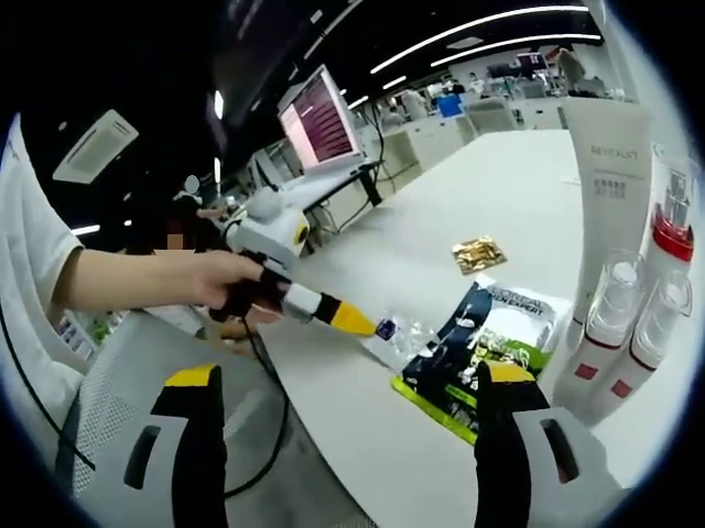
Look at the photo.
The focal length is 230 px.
Q: Assess if the spot at x=386, y=281 is at a larger distance from the camera than the spot at x=414, y=436. Write 1 for yes and 0 for no.
A: 1
Q: Assess if the spot at x=301, y=156 is at a larger distance from the camera than the spot at x=390, y=163. Write 1 for yes and 0 for no.
A: 0
Q: Assess if the spot at x=290, y=297 is at a larger distance from the camera than the spot at x=418, y=143. Write 1 for yes and 0 for no.
A: 0
Q: How far off is the spot at x=522, y=382 from whoever took this picture (inches)? Number only.
A: 2.6
Q: Q: distance between the spot at x=386, y=281 and the spot at x=390, y=163 (inches)? Number only.
A: 137.5
Q: Estimate the real-world distance between the spot at x=522, y=382 and the spot at x=290, y=297. (Unit: inches) Number only.
A: 7.8
Q: how far between the spot at x=418, y=143 and the spot at x=414, y=436
(Unit: inches) Number only.
A: 117.4
